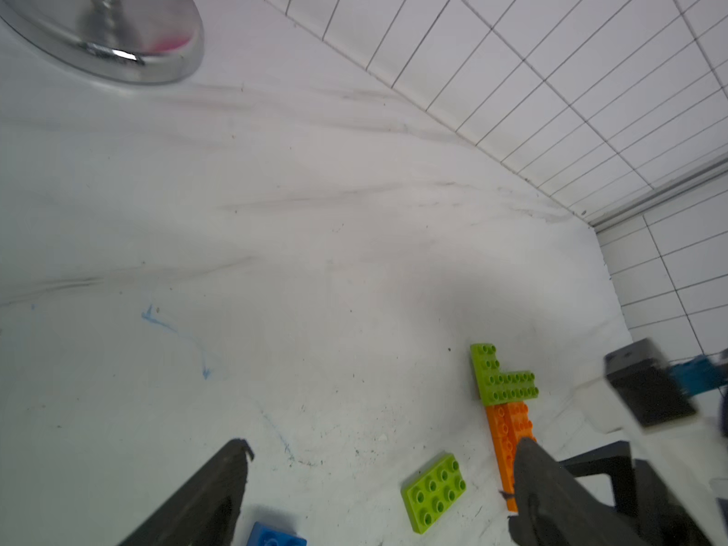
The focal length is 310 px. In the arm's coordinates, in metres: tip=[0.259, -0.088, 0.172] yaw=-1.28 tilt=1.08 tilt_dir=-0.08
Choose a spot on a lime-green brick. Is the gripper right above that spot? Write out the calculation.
Lime-green brick: at (504, 387)
Spot straight below the gripper: (237, 451)
Gap right in the picture ≈ 0.279 m
Gap up in the picture ≈ 0.061 m
Picture right, in the arm's axes = (cos(yaw), sin(yaw)) = (cos(-1.28), sin(-1.28)) = (0.287, -0.958)
Picture up, in the arm's axes = (-sin(yaw), cos(yaw)) = (0.958, 0.287)
Move = gap right × picture right + gap up × picture up = 0.279 × (0.287, -0.958) + 0.061 × (0.958, 0.287) = (0.139, -0.250) m
New position = tip + move = (0.259, -0.088) + (0.139, -0.250) = (0.398, -0.338) m
Distance to move = √(0.139² + (-0.250)²) = 0.286 m
Lined up (within 0.02 m)? 0.286 ≥ 0.02, so no
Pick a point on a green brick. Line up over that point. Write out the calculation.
Green brick: at (431, 494)
Spot straight below the gripper: (237, 451)
Gap right in the picture ≈ 0.167 m
Gap up in the picture ≈ -0.031 m
Picture right, in the arm's axes = (cos(yaw), sin(yaw)) = (cos(-1.28), sin(-1.28)) = (0.287, -0.958)
Picture up, in the arm's axes = (-sin(yaw), cos(yaw)) = (0.958, 0.287)
Move = gap right × picture right + gap up × picture up = 0.167 × (0.287, -0.958) + (-0.031) × (0.958, 0.287) = (0.018, -0.169) m
New position = tip + move = (0.259, -0.088) + (0.018, -0.169) = (0.277, -0.257) m
Distance to move = √(0.018² + (-0.169)²) = 0.170 m
Lined up before moving (within 0.02 m)? 0.170 ≥ 0.02, so no
